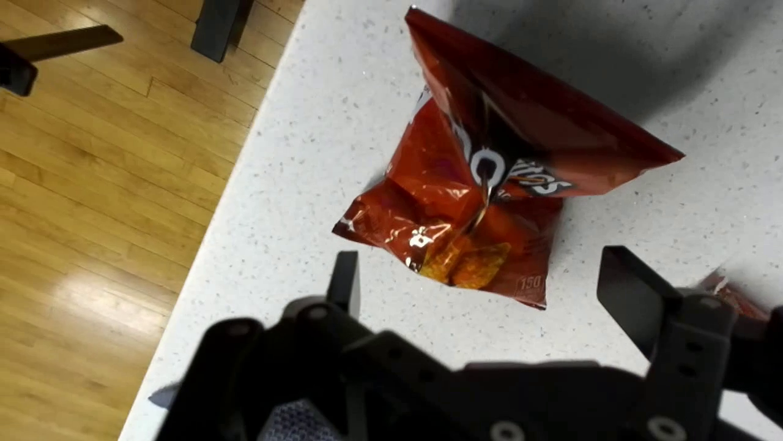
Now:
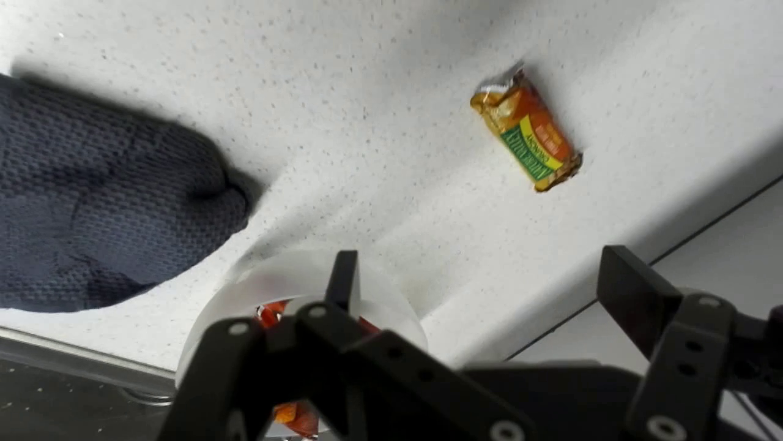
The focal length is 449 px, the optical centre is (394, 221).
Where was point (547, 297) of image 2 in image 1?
out of view
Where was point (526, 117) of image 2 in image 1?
hidden
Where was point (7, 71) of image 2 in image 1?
hidden
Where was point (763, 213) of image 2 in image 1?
out of view
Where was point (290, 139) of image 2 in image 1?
hidden
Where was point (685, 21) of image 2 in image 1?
out of view
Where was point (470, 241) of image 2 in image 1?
out of view
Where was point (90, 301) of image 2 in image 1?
out of view
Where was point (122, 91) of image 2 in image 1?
hidden
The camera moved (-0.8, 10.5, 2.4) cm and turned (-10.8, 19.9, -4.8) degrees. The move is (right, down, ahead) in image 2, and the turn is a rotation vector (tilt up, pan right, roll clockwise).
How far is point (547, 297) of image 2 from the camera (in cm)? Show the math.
Match in image 1: out of view, so can't triangulate
Estimated depth: about 48.6 cm
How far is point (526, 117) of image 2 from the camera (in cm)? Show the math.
Match in image 1: hidden, so can't triangulate
Estimated depth: about 31.3 cm
